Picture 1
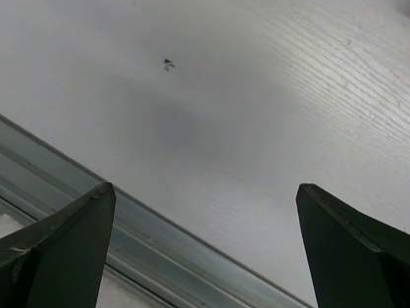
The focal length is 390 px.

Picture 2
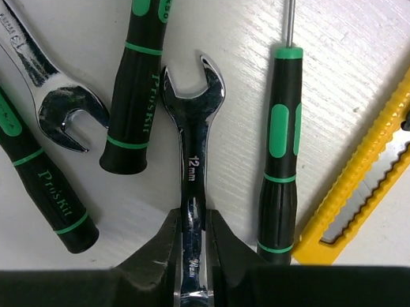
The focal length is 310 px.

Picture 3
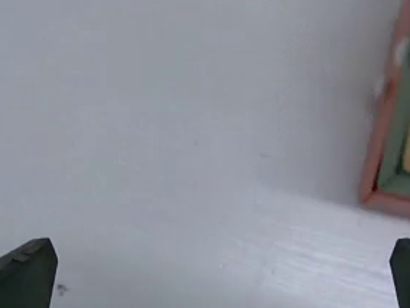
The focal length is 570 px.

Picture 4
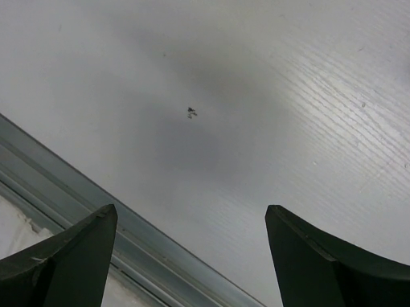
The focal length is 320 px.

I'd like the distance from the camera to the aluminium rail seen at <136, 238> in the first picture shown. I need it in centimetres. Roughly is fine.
35 cm

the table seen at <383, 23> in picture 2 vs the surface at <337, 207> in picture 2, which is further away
the surface at <337, 207> in picture 2

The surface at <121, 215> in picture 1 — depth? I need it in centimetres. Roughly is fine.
34 cm

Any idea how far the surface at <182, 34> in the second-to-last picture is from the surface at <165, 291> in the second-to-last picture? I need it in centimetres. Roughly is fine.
23 cm

